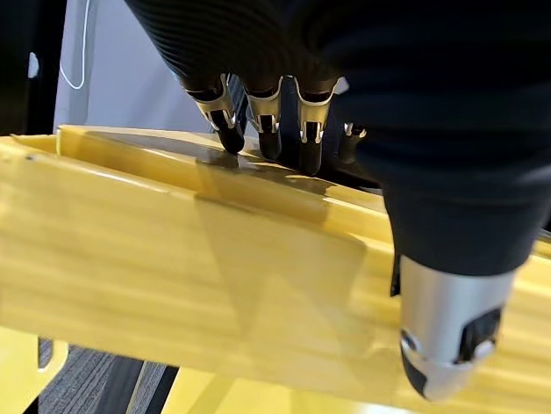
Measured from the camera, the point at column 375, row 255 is 10.2 cm away.
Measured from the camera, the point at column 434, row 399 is 7.9 cm away.
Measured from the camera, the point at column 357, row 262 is 10.2 cm away.
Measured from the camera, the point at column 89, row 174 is 9.4 cm away.
